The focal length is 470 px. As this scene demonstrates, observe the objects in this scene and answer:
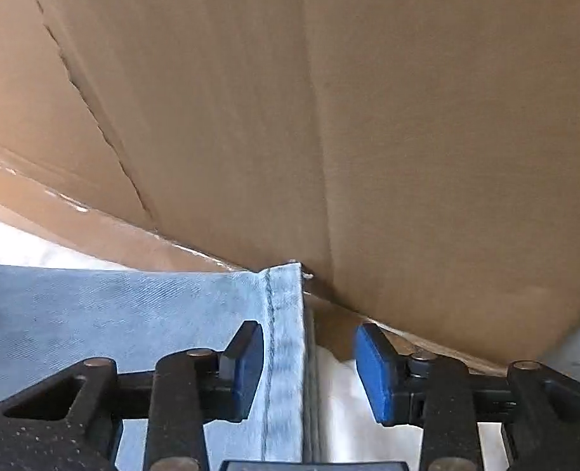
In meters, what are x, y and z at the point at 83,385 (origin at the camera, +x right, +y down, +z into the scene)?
(-0.040, 0.029, 0.081)

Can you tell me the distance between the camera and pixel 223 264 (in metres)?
0.242

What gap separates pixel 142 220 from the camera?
0.828 ft

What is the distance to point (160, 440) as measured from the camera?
0.210ft

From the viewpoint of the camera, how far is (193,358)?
0.095 metres

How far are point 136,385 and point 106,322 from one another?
143mm

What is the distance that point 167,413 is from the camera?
0.239 feet

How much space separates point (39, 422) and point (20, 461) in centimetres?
1.1

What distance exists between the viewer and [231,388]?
9.3 centimetres

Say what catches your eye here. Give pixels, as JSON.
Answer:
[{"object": "tall cardboard box wall", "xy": [418, 109]}, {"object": "stitched hem", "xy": [285, 337]}]

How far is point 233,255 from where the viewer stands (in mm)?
232

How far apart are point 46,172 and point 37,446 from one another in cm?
25.8

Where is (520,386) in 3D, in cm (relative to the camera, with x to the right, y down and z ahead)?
(4.3, 2.9, 7.8)

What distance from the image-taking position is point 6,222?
26.8 cm
